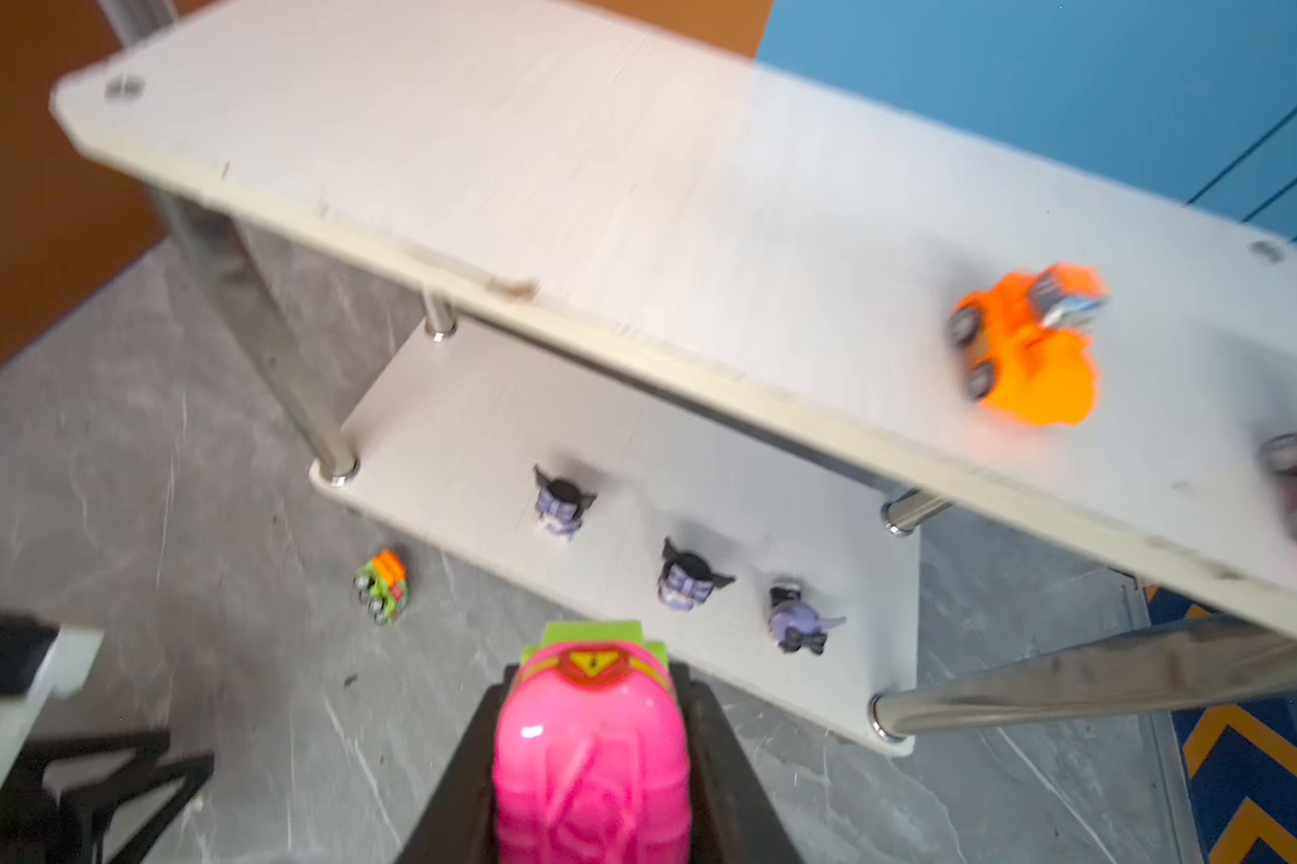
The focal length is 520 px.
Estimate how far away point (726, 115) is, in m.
0.243
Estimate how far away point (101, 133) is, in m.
0.186
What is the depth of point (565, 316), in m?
0.167
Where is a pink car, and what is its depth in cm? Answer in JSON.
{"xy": [589, 785], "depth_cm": 6.5}
